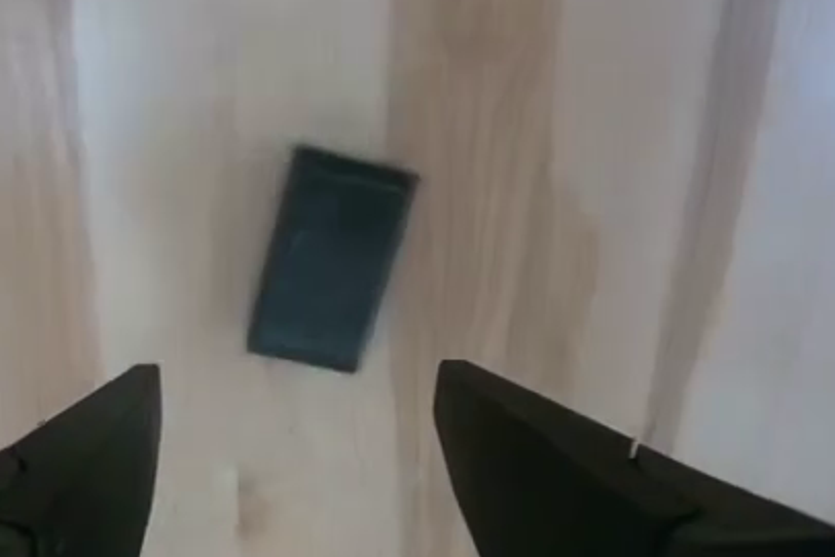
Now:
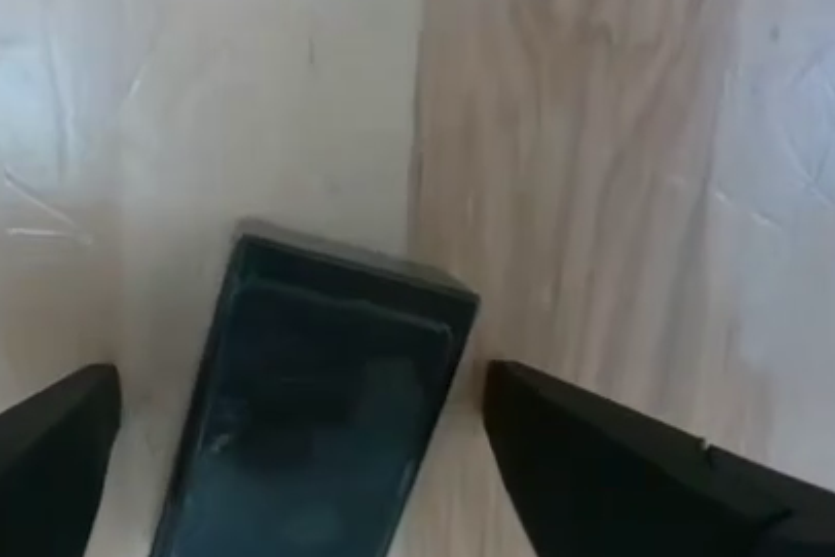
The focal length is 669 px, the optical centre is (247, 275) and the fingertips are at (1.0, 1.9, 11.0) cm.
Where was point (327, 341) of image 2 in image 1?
[342, 197]
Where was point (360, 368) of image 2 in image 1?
[359, 211]
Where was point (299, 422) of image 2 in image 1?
[328, 241]
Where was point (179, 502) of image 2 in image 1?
[268, 287]
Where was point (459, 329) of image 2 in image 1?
[409, 190]
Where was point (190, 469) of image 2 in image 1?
[273, 268]
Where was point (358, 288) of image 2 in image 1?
[356, 171]
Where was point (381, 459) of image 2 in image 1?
[370, 259]
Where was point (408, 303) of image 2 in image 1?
[381, 177]
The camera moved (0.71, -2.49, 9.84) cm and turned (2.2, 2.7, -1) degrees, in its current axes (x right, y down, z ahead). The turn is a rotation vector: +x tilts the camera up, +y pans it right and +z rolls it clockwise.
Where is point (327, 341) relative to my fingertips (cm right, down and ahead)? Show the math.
Match in image 1: (342, 197)
Lens distortion: small
Corrected for the turn = (342, 197) rotated by (-2.2, -2.7, 1) degrees = (311, 225)
Parallax in y = 225 - 341 = -116 px
Pixels from centre = 225 - 275 = -50 px
Depth = (focal length * move down - pixels from centre * move ahead) / parallax = (669 * (-2.49) - (-50) * 9.84) / (-116) = (-1665.81 - (-492)) / (-116) = -1173.81 / (-116) = 10.1 cm
Right of the camera = (x - centre x) * depth / focal length = (327 - 247) * 10.1 / 669 = 1.2 cm
Down from the camera = (y - centre y) * depth / focal length = (341 - 275) * 10.1 / 669 = 1.0 cm
From the fingertips = (right, down, depth) - fingertips = (1.2, 1.0, 10.1) - (1.0, 1.9, 11.0) = (0.2, -0.9, -0.9) cm
Between the fingers? maybe
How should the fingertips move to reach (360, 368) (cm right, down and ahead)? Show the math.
Match in image 1: (359, 211)
Lens distortion: small
Corrected for the turn = (359, 211) rotated by (-2.2, -2.7, 1) degrees = (327, 239)
Parallax in y = 239 - 368 = -129 px
Pixels from centre = 239 - 275 = -36 px
Depth = (focal length * move down - pixels from centre * move ahead) / parallax = (669 * (-2.49) - (-36) * 9.84) / (-129) = (-1665.81 - (-354.24)) / (-129) = -1311.57 / (-129) = 10.2 cm
Right of the camera = (x - centre x) * depth / focal length = (360 - 247) * 10.2 / 669 = 1.7 cm
Down from the camera = (y - centre y) * depth / focal length = (368 - 275) * 10.2 / 669 = 1.4 cm
From the fingertips = (right, down, depth) - fingertips = (1.7, 1.4, 10.2) - (1.0, 1.9, 11.0) = (0.7, -0.5, -0.8) cm
Between the fingers? yes
